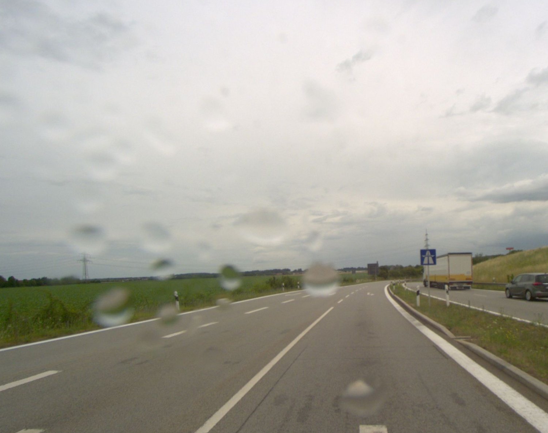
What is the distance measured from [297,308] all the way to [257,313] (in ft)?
7.85

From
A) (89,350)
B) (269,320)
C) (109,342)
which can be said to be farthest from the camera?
(269,320)

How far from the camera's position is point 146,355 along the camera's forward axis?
7.77 m

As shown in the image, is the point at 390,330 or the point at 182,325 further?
the point at 182,325

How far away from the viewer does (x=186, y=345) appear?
341 inches

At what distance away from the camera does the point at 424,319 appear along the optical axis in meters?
10.4

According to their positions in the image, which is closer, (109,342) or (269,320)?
(109,342)

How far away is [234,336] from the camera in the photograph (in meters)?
9.48

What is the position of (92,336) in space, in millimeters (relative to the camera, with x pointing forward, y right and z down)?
(11792, -5601, 3904)

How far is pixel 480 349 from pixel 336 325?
551 centimetres

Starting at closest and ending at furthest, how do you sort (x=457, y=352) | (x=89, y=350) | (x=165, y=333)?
(x=457, y=352), (x=89, y=350), (x=165, y=333)

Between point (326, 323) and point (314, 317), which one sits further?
point (314, 317)

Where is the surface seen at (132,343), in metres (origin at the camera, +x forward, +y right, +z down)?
(9.54, -3.63, 3.41)

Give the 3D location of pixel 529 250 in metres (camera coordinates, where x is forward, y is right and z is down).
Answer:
(52.03, 46.35, 5.25)

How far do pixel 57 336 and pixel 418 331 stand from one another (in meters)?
11.2

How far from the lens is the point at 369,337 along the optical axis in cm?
833

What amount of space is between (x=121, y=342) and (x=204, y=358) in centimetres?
380

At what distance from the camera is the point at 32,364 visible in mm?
7823

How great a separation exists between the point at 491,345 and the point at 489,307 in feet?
31.5

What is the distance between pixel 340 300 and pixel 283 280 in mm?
22130

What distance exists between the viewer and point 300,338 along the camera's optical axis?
8.73 metres

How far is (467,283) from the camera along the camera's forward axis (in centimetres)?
3059

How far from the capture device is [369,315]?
43.5 feet
